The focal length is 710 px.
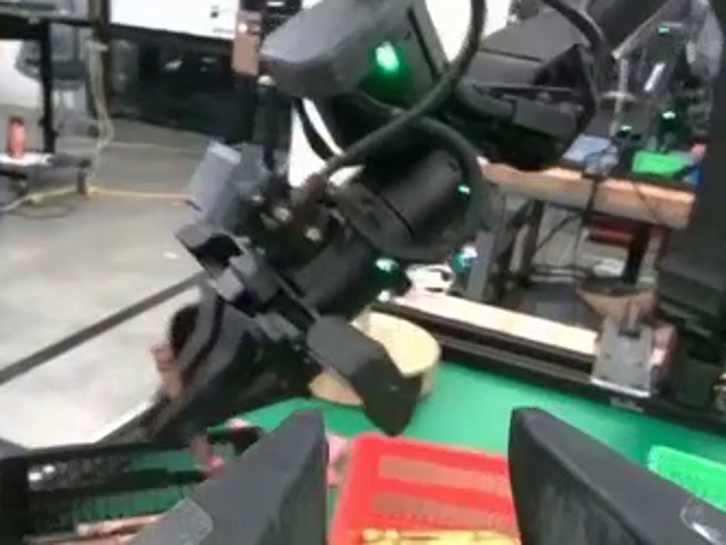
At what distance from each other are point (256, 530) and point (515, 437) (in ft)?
0.155

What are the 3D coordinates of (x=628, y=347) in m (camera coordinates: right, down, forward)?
(0.245, 0.070, 0.652)

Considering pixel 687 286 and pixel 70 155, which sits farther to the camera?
pixel 70 155

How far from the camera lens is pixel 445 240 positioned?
349mm

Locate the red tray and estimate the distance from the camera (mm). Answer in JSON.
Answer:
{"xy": [445, 543], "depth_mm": 414}

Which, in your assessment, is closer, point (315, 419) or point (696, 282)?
point (315, 419)

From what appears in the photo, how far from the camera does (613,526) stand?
0.229ft

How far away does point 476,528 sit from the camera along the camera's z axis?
43.2cm

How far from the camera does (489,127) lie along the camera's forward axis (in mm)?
378

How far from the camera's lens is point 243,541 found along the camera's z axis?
6.3cm

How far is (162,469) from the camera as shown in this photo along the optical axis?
1.327ft

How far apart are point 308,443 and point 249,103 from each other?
4273 millimetres

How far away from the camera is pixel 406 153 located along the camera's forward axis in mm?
352

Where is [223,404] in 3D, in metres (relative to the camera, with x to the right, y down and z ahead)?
(-0.070, 0.066, 0.351)

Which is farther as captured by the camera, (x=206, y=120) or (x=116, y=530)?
(x=206, y=120)

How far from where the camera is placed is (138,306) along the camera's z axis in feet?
8.148

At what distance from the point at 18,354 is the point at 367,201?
1983 mm

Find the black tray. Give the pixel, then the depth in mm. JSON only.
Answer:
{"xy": [88, 509], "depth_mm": 388}

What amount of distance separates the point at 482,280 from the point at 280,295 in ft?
5.652
